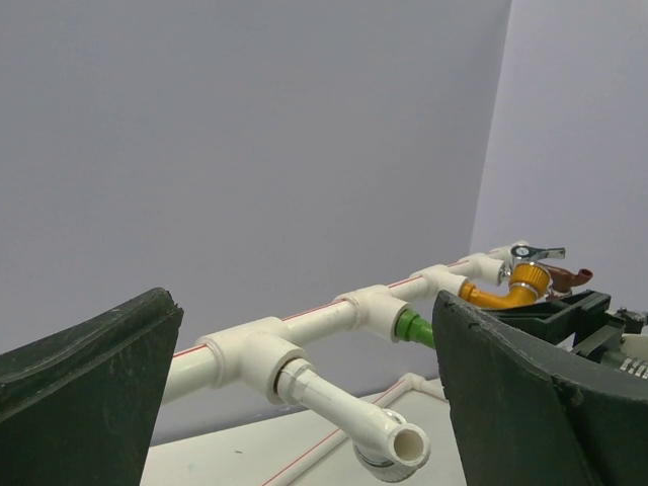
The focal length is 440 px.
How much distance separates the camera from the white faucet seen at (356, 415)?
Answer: 22.9 centimeters.
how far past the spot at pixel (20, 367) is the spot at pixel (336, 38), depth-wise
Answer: 67.5 centimeters.
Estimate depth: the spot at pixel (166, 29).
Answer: 61.5 centimeters.
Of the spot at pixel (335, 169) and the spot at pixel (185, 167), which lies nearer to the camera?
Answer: The spot at pixel (185, 167).
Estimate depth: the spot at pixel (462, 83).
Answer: 93.0 centimeters.
